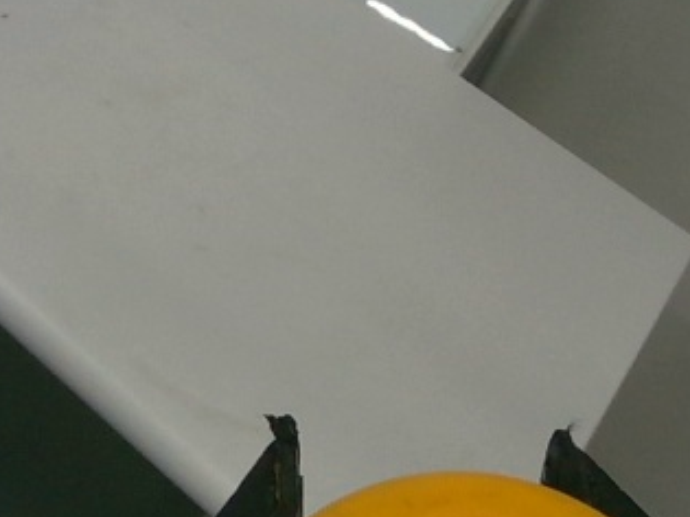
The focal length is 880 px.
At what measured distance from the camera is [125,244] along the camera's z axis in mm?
465

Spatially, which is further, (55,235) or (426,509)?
(55,235)

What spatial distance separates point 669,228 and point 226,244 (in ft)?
1.358

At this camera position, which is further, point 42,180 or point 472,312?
point 472,312

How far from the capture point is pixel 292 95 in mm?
649

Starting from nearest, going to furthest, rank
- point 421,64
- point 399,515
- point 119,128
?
point 399,515 → point 119,128 → point 421,64

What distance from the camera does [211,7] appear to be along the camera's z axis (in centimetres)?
70.2

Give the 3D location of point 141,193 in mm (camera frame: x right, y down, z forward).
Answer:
(-117, -37, 500)

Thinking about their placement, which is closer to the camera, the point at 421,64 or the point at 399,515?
the point at 399,515

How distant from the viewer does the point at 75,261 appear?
0.441 metres

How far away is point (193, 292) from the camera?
0.460 metres

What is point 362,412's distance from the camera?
44.5 centimetres

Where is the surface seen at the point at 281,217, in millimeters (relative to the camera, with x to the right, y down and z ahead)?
(-39, -25, 536)

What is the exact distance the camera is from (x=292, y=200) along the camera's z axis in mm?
554

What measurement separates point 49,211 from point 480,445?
0.260 m

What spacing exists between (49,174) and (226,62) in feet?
0.674

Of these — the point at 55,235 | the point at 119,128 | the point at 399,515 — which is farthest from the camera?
the point at 119,128

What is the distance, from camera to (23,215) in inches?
17.70

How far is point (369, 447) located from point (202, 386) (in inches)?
3.43

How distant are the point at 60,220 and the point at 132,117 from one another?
0.116m

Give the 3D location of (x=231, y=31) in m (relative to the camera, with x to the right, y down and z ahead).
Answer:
(-0.090, -0.178, 0.684)

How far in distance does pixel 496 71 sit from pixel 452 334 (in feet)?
1.267

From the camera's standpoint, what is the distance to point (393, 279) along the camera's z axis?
21.13 inches
